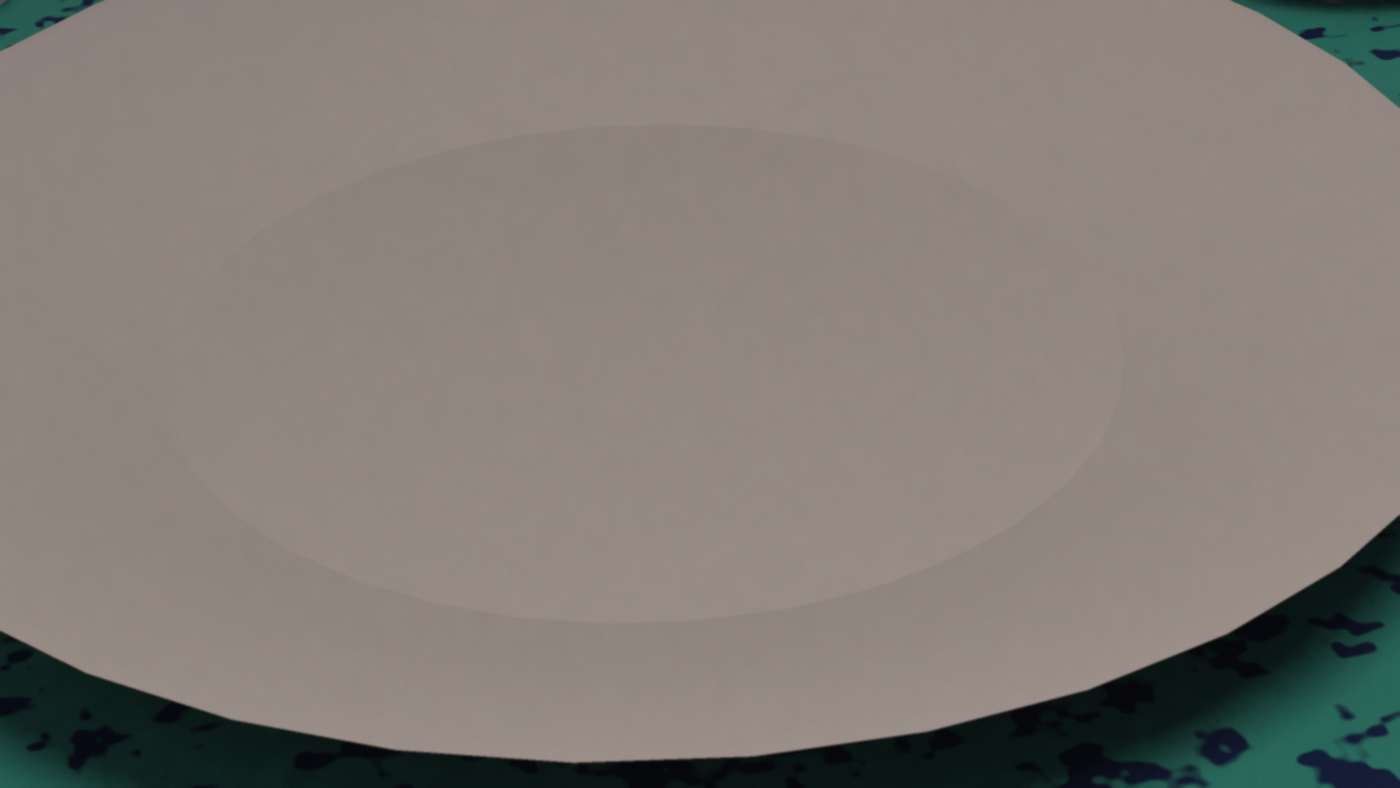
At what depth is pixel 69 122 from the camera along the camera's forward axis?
56.8 cm

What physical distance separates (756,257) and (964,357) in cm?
3.9

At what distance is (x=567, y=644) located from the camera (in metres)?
0.470

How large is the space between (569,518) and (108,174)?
0.337ft

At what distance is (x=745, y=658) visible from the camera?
46.2cm

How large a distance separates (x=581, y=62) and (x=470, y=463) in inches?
4.07

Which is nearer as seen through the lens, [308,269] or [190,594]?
[190,594]

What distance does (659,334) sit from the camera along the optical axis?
0.536 meters

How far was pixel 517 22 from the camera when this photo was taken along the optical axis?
0.599 meters

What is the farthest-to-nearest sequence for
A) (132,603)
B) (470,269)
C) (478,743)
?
(470,269) → (132,603) → (478,743)

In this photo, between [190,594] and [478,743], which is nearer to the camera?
[478,743]

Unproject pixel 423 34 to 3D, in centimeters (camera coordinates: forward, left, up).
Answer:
(59.6, 4.1, 5.3)

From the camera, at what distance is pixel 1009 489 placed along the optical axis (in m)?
0.503

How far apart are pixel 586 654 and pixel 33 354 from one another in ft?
0.328

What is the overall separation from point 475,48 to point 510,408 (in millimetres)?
92

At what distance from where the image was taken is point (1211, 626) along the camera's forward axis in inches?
17.74

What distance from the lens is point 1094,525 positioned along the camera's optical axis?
488 mm

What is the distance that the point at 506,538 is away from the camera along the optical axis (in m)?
0.495

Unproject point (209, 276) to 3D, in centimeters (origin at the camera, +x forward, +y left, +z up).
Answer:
(55.2, 6.7, 1.6)

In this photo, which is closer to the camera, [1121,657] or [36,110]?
[1121,657]

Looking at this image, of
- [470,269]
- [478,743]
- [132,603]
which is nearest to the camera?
[478,743]

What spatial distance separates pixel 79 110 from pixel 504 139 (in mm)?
61

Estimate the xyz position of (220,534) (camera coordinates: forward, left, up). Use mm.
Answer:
(493, 59, -17)
